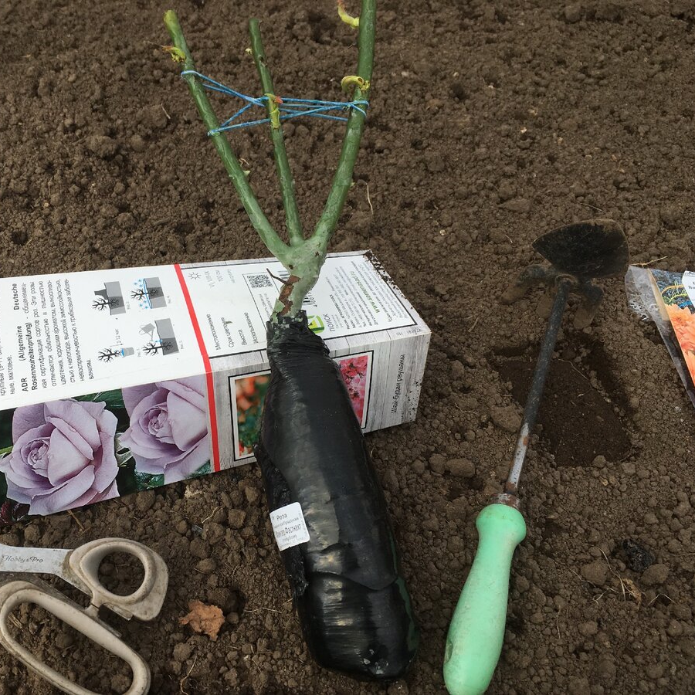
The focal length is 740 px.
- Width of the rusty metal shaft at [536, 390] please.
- 0.7 centimetres.
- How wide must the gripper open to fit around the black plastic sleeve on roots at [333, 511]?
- 5.2 centimetres.
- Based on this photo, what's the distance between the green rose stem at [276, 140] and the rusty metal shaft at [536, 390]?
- 19.9 centimetres.
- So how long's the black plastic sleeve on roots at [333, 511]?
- 17.0 centimetres.
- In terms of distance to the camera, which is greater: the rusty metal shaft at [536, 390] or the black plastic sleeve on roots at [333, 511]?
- The rusty metal shaft.
